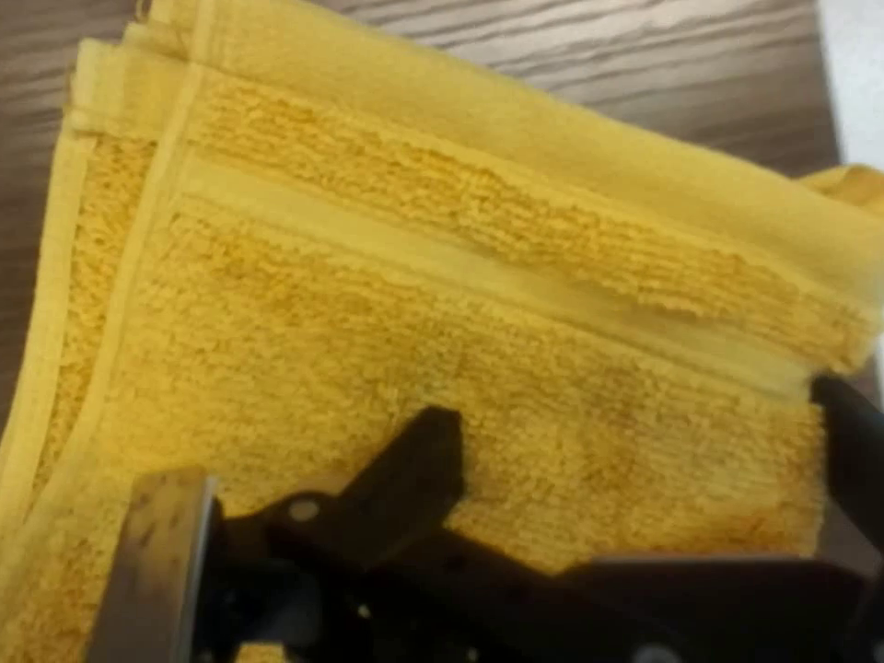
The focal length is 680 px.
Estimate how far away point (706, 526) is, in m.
0.143
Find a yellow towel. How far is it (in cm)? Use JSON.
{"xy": [363, 238], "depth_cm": 14.0}
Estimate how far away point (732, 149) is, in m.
0.161
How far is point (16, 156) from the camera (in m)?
0.150
